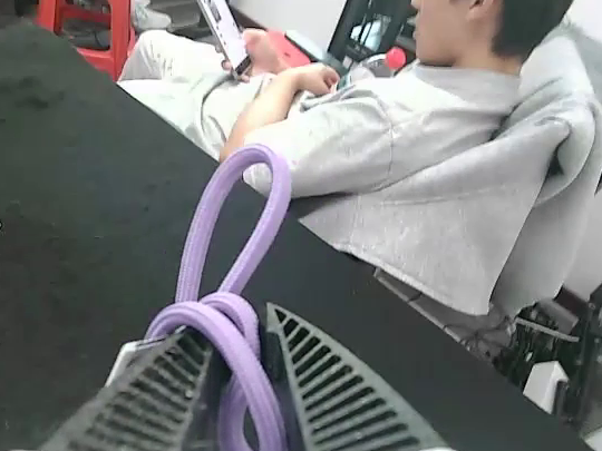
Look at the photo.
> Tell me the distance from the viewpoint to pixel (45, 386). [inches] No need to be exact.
15
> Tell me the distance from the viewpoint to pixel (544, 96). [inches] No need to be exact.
27
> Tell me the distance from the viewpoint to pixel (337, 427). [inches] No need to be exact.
4
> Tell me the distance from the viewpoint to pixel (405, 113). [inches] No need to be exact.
26
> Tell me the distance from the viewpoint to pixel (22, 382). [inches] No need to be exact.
15
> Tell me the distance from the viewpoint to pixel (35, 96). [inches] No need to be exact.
25
